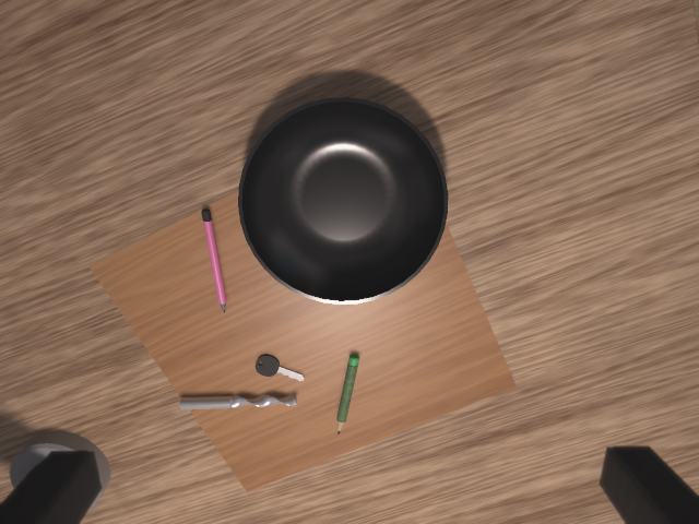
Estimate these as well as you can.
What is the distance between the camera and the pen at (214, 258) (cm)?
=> 39.4 cm.
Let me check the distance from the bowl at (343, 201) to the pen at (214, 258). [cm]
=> 11.9 cm.
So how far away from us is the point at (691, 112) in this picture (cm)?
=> 36.0 cm.
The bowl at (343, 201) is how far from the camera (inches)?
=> 15.0 in.
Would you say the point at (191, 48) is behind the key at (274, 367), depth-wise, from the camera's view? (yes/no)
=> No.
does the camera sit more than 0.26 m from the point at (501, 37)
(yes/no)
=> Yes.
